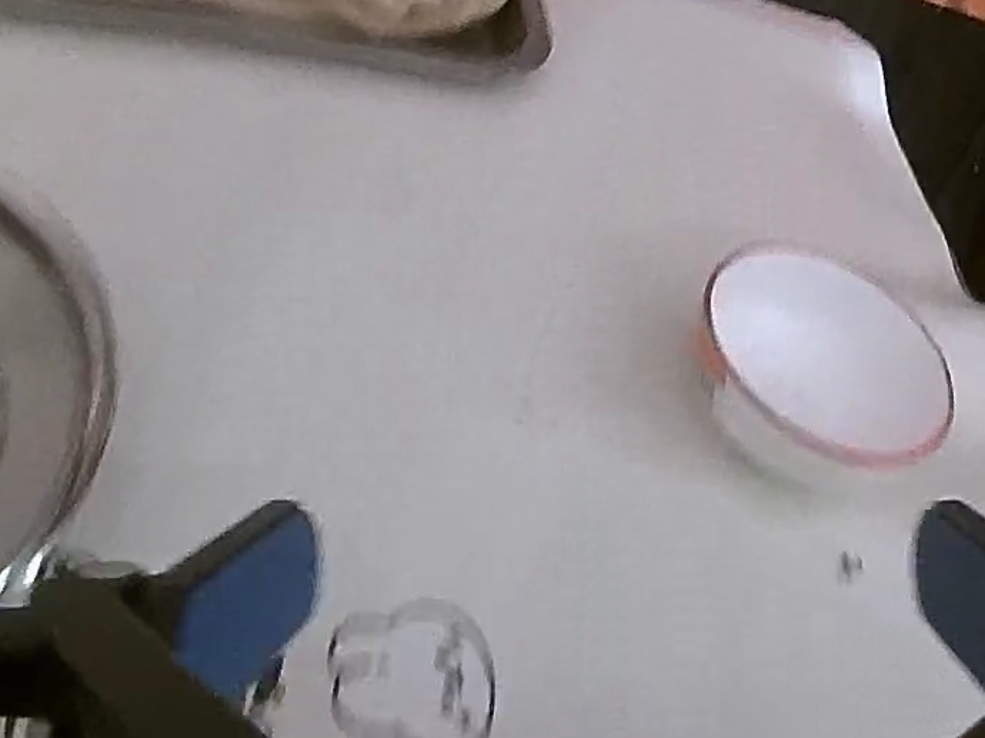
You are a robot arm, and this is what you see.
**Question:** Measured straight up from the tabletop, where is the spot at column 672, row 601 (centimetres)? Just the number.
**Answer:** 0.0

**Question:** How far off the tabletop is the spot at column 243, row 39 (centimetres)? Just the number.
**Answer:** 0.0

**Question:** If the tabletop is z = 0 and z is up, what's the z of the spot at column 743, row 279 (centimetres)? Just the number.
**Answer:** 3.2

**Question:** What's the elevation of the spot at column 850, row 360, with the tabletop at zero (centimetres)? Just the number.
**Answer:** 2.0

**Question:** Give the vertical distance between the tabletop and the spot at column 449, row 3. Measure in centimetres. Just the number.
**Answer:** 2.9

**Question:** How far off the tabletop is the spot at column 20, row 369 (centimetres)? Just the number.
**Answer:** 2.4

